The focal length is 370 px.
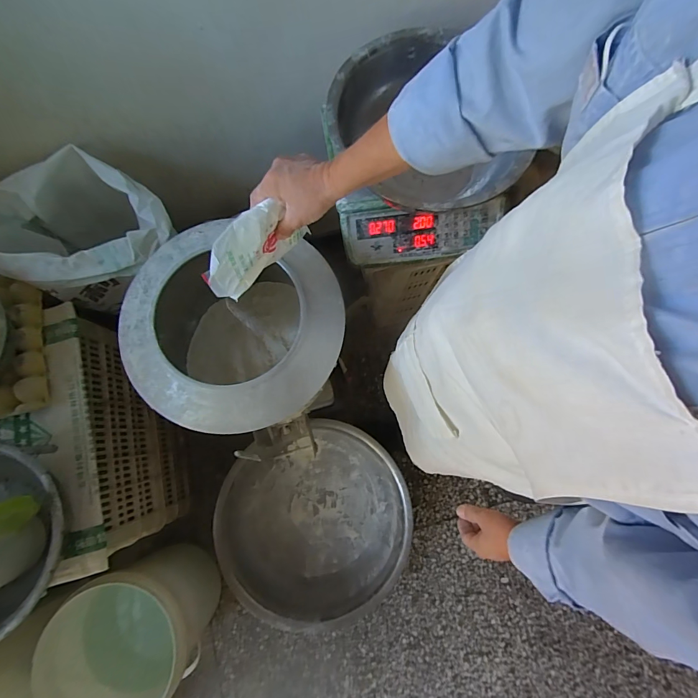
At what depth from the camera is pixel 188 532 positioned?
1.157 m

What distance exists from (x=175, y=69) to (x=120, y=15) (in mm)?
109

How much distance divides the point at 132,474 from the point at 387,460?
655mm

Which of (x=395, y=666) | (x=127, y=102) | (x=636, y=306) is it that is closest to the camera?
(x=636, y=306)

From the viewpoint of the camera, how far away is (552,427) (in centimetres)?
23.0

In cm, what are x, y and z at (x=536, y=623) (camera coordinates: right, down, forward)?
(58.3, 85.4, 113.8)

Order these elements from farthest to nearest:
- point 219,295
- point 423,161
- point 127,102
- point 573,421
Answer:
point 127,102
point 219,295
point 423,161
point 573,421

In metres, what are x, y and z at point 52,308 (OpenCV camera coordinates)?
(-0.582, -0.080, 0.718)

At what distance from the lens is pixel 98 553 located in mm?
644

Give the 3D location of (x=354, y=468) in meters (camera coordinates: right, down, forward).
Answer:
(0.018, 0.399, 1.219)

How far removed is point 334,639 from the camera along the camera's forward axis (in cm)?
110.7

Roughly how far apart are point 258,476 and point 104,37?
1.057 meters

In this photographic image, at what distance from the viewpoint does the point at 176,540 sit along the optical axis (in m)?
1.153

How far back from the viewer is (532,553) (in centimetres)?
43.9

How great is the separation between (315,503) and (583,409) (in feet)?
3.724

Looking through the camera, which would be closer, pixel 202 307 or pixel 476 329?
pixel 476 329

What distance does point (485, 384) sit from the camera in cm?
30.3

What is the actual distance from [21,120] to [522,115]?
32.28 inches

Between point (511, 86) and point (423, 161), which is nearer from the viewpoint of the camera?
point (511, 86)

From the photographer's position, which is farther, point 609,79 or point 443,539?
point 443,539

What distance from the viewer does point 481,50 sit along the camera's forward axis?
29.9 cm

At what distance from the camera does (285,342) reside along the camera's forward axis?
0.823 m

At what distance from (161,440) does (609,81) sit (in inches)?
42.62
